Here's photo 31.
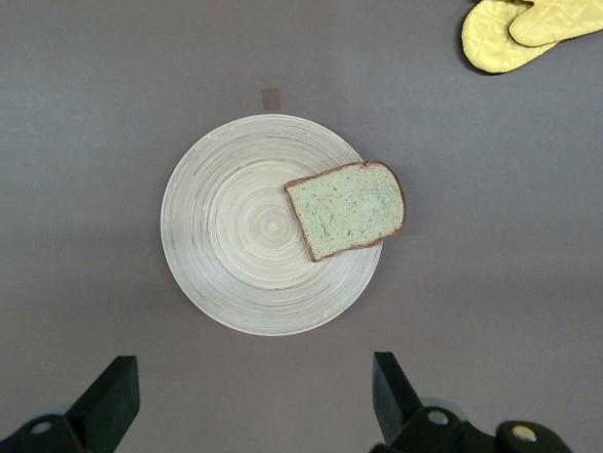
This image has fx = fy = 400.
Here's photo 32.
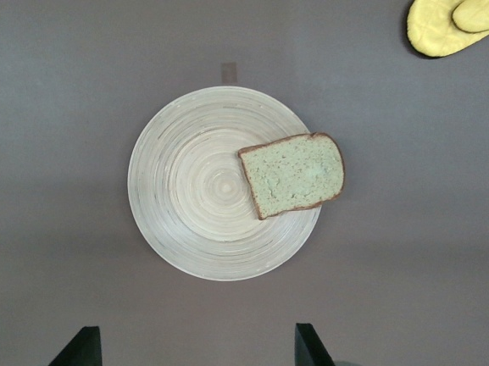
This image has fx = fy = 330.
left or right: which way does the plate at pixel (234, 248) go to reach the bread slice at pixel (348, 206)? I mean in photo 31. right
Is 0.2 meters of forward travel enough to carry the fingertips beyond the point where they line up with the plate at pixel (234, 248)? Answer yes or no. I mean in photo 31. no
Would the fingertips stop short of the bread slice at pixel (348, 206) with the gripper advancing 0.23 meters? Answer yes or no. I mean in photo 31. yes
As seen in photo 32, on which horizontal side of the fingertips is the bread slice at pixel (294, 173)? right
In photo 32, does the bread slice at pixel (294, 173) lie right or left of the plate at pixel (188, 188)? right
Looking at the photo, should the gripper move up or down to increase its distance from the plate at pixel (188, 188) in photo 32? down
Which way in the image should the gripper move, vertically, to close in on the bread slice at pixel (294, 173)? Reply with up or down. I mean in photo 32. up
